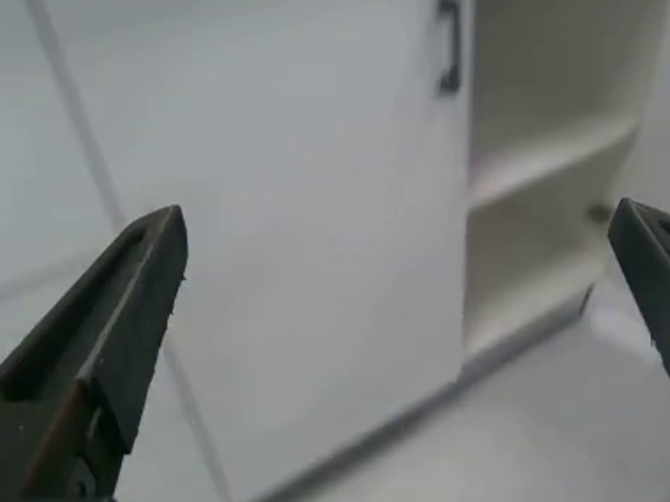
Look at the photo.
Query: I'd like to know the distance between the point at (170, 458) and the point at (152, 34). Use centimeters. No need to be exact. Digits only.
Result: 47
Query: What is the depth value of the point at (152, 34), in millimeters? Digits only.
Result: 446
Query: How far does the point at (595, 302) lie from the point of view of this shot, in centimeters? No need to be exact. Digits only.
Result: 111
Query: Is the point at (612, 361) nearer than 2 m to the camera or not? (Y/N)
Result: Y
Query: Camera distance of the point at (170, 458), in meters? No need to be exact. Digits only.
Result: 0.67
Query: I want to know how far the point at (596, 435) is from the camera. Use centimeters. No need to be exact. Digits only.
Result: 96
